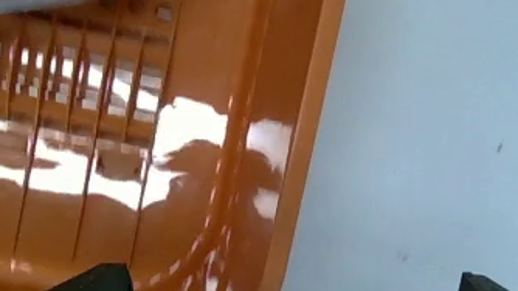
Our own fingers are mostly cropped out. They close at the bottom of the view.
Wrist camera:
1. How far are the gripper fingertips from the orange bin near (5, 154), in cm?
25.1
